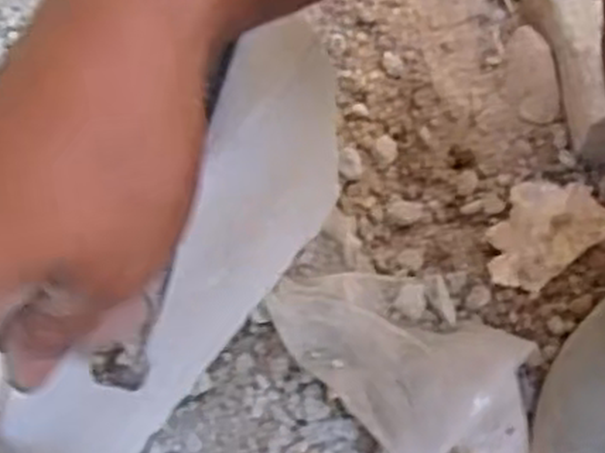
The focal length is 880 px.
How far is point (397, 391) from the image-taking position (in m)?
0.539

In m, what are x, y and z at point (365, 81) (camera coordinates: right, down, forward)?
(0.047, -0.110, 0.660)

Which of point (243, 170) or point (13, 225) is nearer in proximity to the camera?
point (13, 225)

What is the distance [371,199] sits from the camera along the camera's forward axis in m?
0.635

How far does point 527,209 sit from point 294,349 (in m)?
0.188

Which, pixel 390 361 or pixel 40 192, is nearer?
pixel 40 192

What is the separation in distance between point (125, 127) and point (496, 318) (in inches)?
15.89

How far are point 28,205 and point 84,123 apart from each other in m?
0.025

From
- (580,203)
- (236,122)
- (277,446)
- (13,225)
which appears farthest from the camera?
(580,203)

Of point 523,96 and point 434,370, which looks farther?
point 523,96

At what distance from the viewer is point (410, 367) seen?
0.543 m

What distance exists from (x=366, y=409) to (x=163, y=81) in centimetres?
35.3

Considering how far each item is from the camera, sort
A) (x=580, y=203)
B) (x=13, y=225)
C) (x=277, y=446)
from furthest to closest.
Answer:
(x=580, y=203) > (x=277, y=446) > (x=13, y=225)

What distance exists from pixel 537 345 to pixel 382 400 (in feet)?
0.364

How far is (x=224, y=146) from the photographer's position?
39.7 cm

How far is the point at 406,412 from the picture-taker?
533 mm

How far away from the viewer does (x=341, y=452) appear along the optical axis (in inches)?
21.20

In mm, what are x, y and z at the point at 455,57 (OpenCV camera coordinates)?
(119, -131, 679)

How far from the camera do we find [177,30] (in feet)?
0.748

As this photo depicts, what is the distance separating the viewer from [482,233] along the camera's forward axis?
604 millimetres

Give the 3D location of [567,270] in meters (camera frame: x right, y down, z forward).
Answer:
(0.175, 0.029, 0.583)

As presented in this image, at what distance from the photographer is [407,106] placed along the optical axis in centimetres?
65.9

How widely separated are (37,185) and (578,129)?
1.574ft
